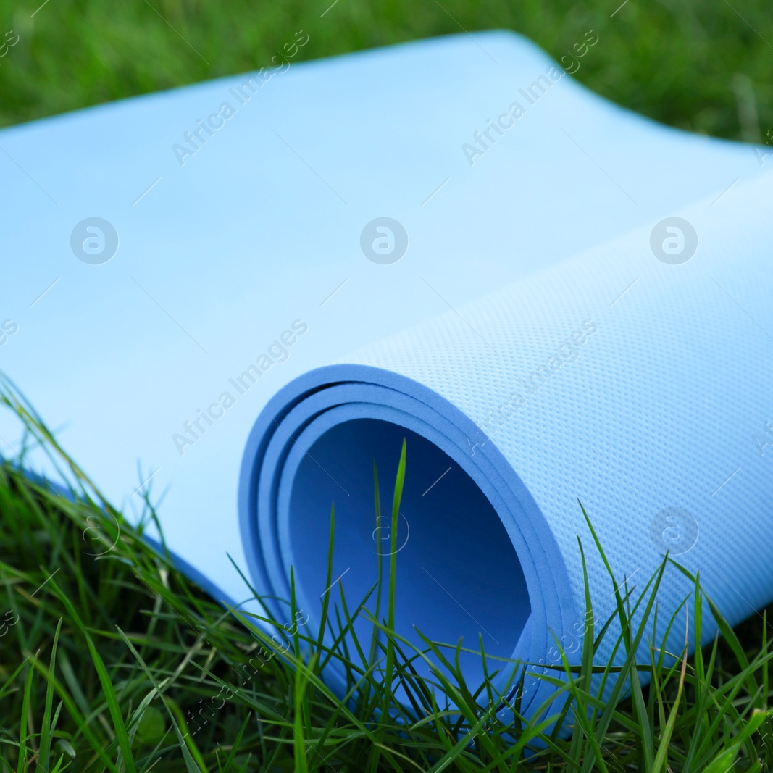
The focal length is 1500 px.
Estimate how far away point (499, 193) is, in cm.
72.8
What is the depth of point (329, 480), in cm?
50.1
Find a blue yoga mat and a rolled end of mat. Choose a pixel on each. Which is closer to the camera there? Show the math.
Blue yoga mat: pixel (351, 324), depth ~ 63.3 cm
Rolled end of mat: pixel (430, 544), depth ~ 50.5 cm
Depths: 50.5 < 63.3
Closer: rolled end of mat
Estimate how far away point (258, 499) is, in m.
0.499
